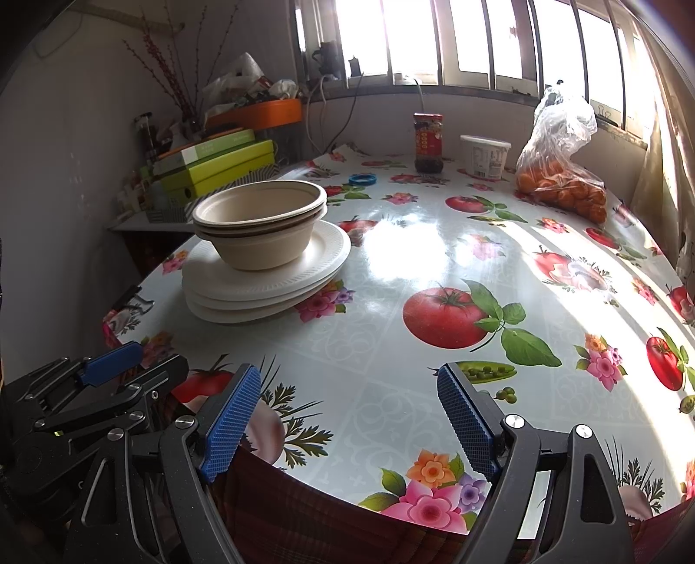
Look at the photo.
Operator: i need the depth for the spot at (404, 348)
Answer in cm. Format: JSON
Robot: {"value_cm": 17.7}
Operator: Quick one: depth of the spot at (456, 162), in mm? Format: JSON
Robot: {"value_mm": 611}
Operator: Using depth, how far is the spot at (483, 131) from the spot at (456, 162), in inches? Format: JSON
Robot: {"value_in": 4.9}
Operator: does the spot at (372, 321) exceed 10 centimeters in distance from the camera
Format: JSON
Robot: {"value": true}
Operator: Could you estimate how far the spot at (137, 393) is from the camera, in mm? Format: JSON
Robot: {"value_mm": 96}
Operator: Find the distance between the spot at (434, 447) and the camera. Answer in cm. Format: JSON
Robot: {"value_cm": 11.9}
